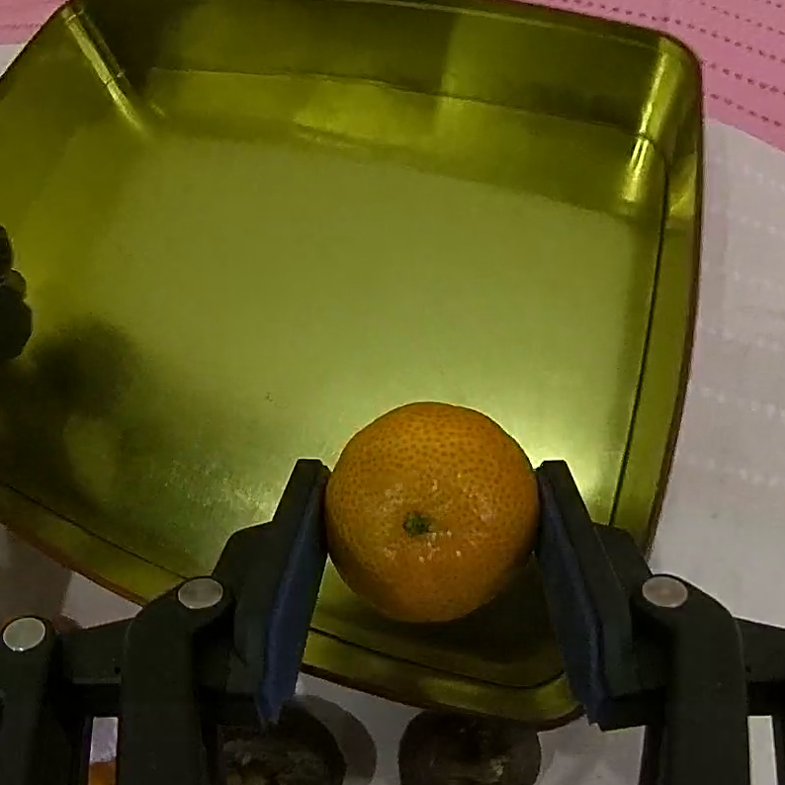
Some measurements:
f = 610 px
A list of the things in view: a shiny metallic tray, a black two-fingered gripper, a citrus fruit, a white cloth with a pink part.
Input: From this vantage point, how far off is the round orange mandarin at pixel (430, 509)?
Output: about 96 mm
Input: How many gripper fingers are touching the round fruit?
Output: Two gripper fingers are touching it.
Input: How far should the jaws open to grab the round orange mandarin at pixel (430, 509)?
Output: about 37 mm
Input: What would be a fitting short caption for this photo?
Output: Gripper holding a mandarin over a shiny tray
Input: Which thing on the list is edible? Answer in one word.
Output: Fruit
